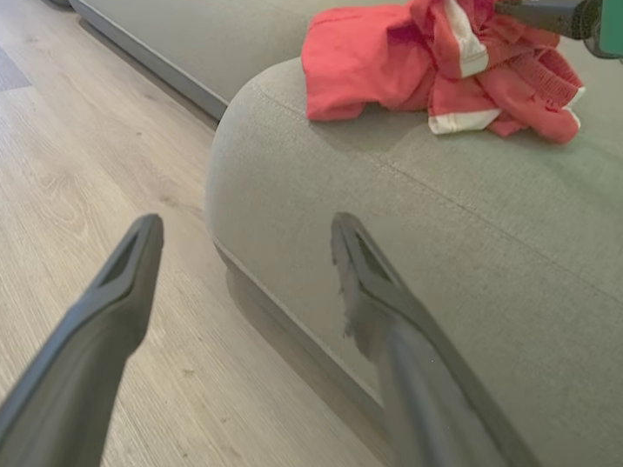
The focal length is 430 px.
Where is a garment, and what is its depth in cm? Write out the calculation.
Position in the image: (432, 55)
Edges: (307, 36), (561, 55)
Span in pixels = √((561 − 307)² + (55 − 36)²) = 255 px
True span ≈ 23.6 cm
Distance = focal length × true span / span in pixels = 430 × 23.6 / 255 = 39.8 cm
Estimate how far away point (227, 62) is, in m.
0.866
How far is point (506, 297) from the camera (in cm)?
30.7
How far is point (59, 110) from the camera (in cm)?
102.7
